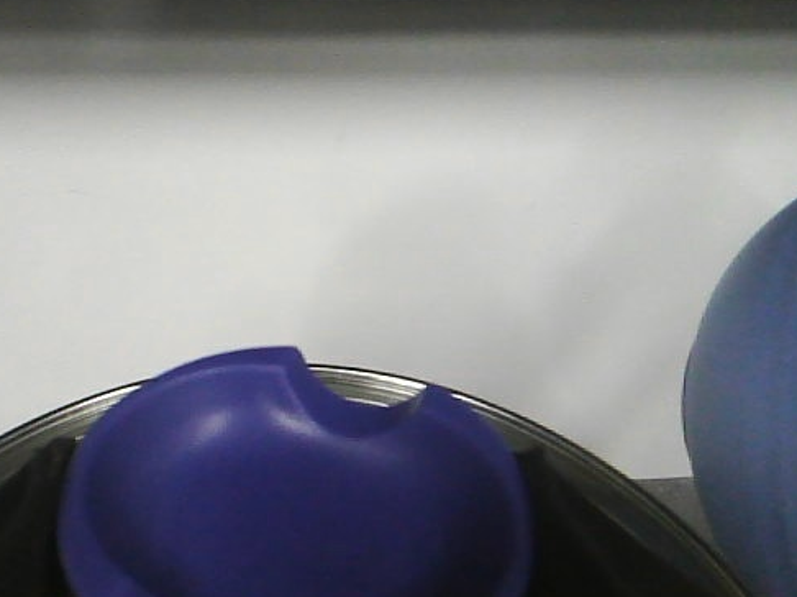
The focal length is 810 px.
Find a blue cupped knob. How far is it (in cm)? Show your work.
Position in the image: (273, 533)
Endpoints: (59, 522), (528, 522)
Span in pixels = 528 - 59 = 469 px
Actual span ≈ 5.7 cm
Distance = focal length · actual span / span in pixels = 810 · 5.7 / 469 = 9.8 cm
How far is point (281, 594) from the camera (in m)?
0.10
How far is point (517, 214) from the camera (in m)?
0.42
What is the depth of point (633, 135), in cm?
40.9
